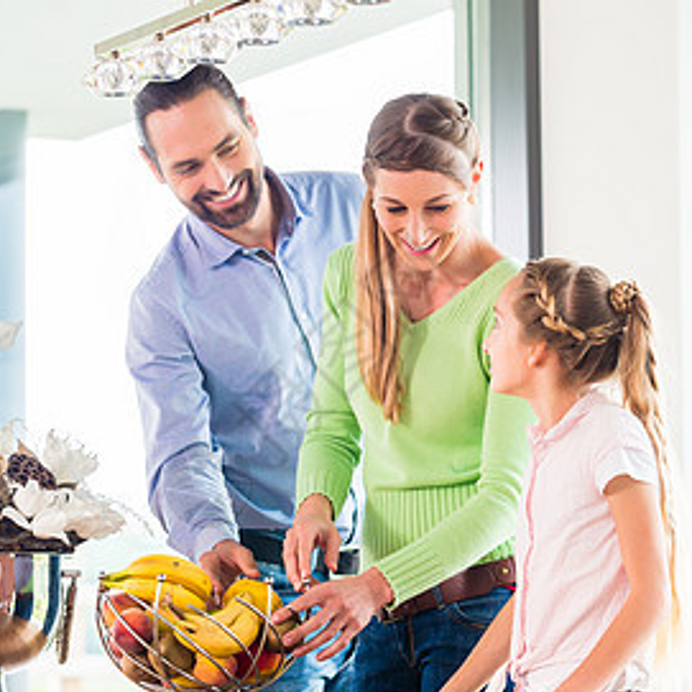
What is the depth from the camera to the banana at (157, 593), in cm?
294.2
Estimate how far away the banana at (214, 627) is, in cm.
293.1
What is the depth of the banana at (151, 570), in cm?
299.4
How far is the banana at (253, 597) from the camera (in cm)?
297.6
